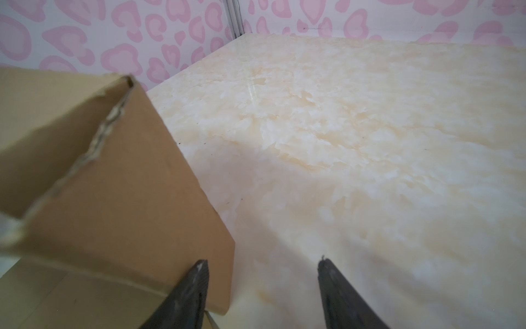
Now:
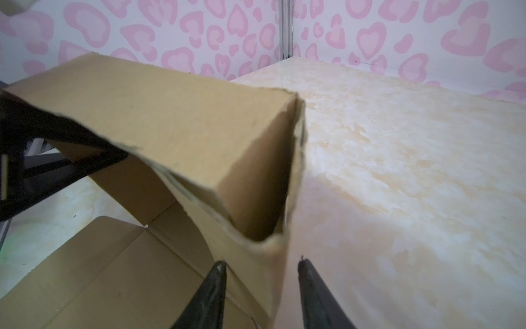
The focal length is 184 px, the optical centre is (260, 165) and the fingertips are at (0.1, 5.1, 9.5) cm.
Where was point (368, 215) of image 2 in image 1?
[312, 174]
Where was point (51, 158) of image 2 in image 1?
out of view
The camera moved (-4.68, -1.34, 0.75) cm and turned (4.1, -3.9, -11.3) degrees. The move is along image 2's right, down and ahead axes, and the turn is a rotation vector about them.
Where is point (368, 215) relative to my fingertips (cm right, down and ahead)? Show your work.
In image 1: (312, 174)
Lens distortion: small
With the camera's turn undone = (312, 174) rotated by (-4.1, 3.9, 11.3) degrees = (322, 199)
Parallax in x = 322 - 368 = -46 px
Pixels from centre = 322 - 260 = 62 px
Depth = (focal length × move right - pixels from centre × move ahead) / parallax = (184 × (-4.68) - 62 × 0.75) / (-46) = (-861.12 - 46.5) / (-46) = -907.62 / (-46) = 19.7 cm
Right of the camera ≈ 11.5 cm
Down from the camera ≈ 5.0 cm
Offset = (right, down, depth) - fingertips = (11.5, 5.0, 19.7) - (0.1, 5.1, 9.5) = (11.4, -0.1, 10.2) cm
Is that point where the fingertips would close? no
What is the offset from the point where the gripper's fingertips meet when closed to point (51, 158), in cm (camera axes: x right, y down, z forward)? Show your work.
In image 1: out of view, so can't triangulate
Depth by eye ≈ 13.5 cm
Right of the camera = (x - centre x) × depth / focal length = (51 - 260) × 13.5 / 184 = -15.3 cm
Down from the camera = (y - centre y) × depth / focal length = (158 - 165) × 13.5 / 184 = -0.5 cm
Offset = (right, down, depth) - fingertips = (-15.3, -0.5, 13.5) - (0.1, 5.1, 9.5) = (-15.4, -5.6, 4.0) cm
Is that point where the fingertips would close? no
